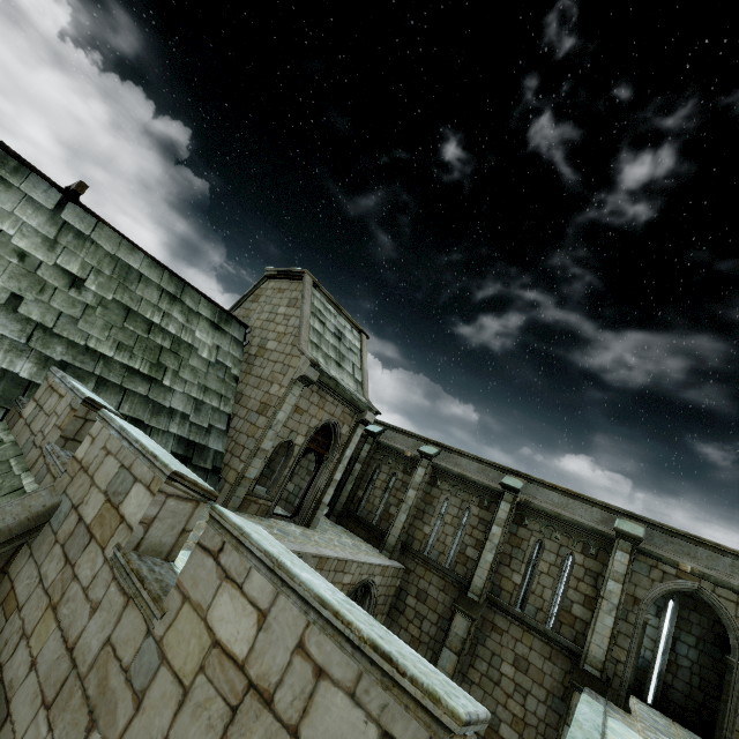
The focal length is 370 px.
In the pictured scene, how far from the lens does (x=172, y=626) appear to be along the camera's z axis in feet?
9.45

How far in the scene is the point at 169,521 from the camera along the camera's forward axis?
3.88m

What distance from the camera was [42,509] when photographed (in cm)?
448

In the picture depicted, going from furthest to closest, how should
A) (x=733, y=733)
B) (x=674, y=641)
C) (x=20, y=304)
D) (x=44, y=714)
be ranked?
1. (x=674, y=641)
2. (x=733, y=733)
3. (x=20, y=304)
4. (x=44, y=714)

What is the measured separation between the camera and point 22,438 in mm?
6270

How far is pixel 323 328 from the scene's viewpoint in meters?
13.9

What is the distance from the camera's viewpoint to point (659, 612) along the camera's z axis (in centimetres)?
1299

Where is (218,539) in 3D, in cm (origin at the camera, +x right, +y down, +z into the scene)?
(-124, 141, 305)

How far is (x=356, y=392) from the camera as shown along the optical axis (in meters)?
14.6

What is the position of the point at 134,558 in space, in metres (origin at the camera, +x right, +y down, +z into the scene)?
(-2.23, 1.79, 3.51)

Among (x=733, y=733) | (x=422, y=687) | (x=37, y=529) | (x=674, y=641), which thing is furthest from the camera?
(x=674, y=641)

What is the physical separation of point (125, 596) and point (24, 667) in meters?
1.39

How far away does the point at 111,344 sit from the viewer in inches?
370

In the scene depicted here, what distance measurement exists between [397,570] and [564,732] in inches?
252

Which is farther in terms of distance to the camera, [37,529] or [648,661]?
[648,661]

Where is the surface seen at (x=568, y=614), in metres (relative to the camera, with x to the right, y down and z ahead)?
(6.38, 7.86, 11.84)

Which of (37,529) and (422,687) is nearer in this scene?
(422,687)

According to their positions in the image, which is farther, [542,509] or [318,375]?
[542,509]

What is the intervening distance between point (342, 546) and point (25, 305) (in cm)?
1126

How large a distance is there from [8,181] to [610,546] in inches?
760

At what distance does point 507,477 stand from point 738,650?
278 inches

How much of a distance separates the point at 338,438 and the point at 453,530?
6.01 metres

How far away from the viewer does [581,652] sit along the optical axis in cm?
1116
